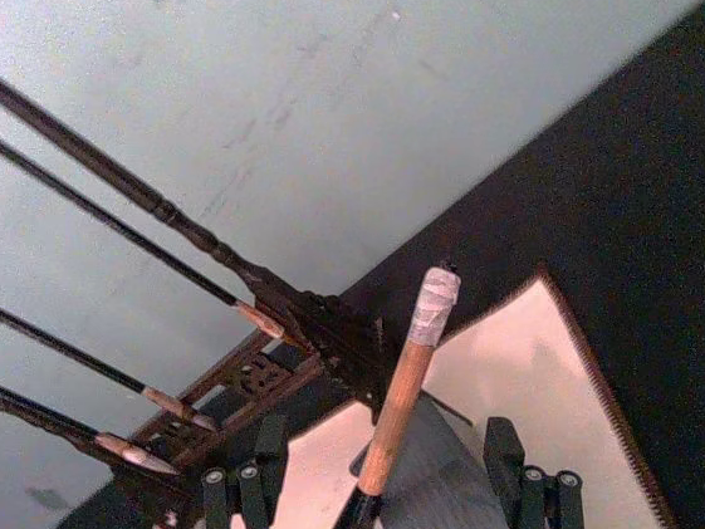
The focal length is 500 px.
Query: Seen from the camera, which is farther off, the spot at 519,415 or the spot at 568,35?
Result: In terms of distance to the camera, between the spot at 519,415 and the spot at 568,35 the larger belongs to the spot at 568,35.
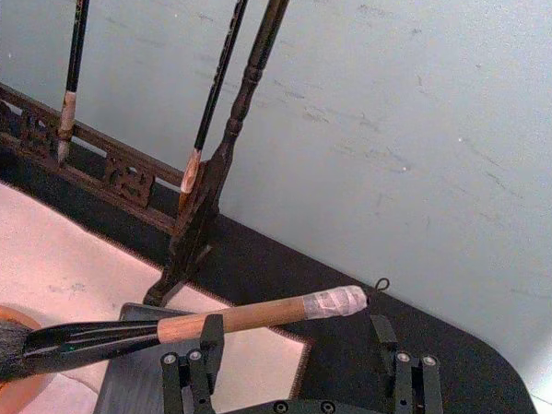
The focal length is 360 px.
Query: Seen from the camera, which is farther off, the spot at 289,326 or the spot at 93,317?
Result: In terms of distance to the camera, between the spot at 289,326 and the spot at 93,317 the larger belongs to the spot at 289,326.
